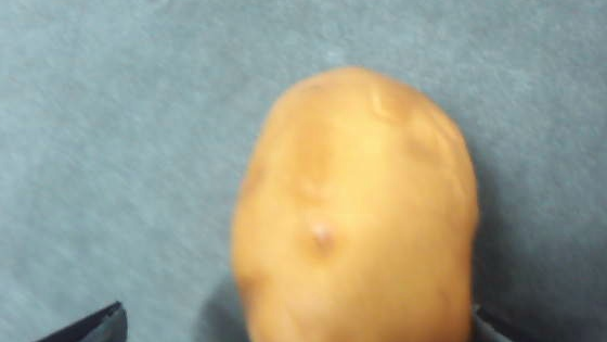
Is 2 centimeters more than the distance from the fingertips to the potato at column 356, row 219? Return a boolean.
false
